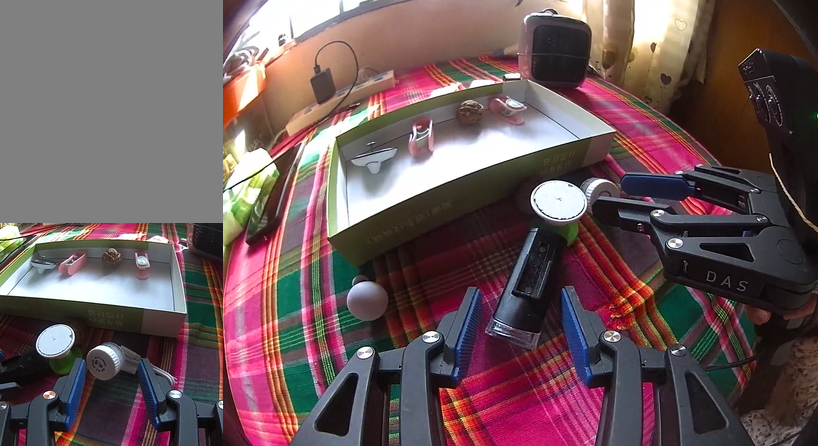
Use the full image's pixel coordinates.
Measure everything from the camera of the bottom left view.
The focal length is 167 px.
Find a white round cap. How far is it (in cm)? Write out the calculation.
Position in the image: (104, 361)
Endpoints: (91, 373), (119, 346)
Size in the image = √((119 - 91)² + (373 - 346)²) = 39 px
Actual size ≈ 3.1 cm
Depth = focal length × actual size / size in the image = 167 × 3.1 / 39 = 13.3 cm
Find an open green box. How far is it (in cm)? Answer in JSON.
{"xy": [68, 304], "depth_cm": 15.2}
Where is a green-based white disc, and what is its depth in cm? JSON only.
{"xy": [56, 342], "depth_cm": 12.6}
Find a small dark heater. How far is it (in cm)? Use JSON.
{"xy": [220, 225], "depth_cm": 19.7}
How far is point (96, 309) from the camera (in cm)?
14.8
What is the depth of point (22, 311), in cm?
17.9
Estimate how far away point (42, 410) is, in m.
0.065
